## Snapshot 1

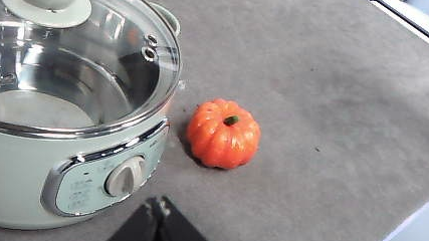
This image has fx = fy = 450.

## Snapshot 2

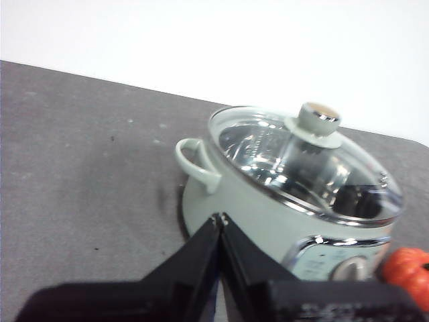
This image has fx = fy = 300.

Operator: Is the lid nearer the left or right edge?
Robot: right
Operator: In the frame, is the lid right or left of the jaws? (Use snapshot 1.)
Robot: left
